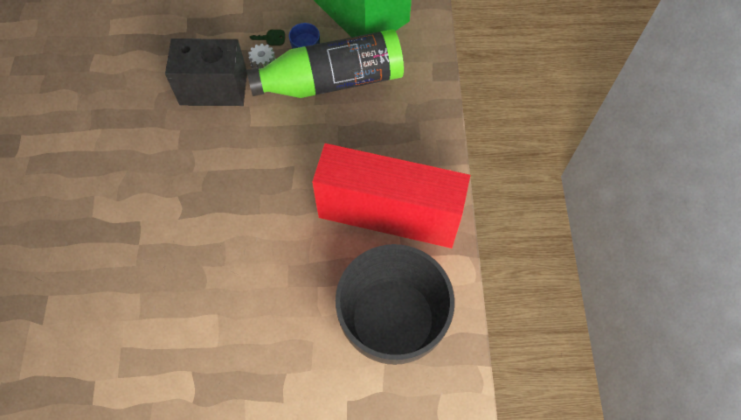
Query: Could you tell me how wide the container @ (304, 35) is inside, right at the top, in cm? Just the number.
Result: 3
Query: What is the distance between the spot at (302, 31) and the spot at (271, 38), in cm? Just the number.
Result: 4
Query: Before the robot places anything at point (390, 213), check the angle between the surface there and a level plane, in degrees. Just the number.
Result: 90
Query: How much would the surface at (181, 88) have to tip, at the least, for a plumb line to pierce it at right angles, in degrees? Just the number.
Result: 90
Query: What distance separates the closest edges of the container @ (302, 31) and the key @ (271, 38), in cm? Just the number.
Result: 1
